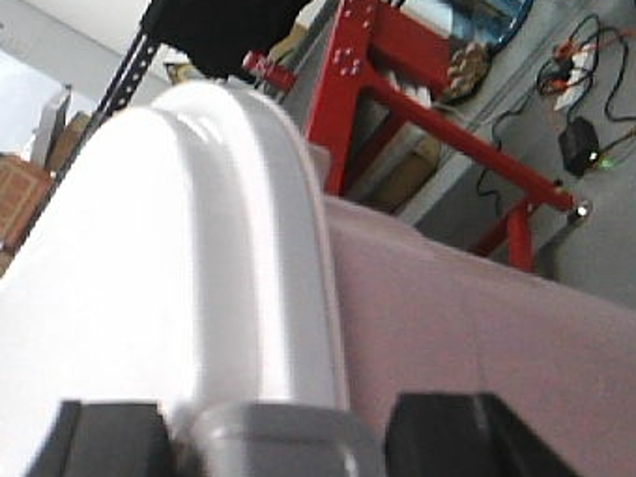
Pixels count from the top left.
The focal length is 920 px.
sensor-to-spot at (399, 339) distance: 162 mm
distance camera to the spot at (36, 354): 229 mm
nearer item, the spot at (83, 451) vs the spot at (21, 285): the spot at (83, 451)
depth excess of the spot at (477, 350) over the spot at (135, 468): 90 mm
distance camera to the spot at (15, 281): 284 mm
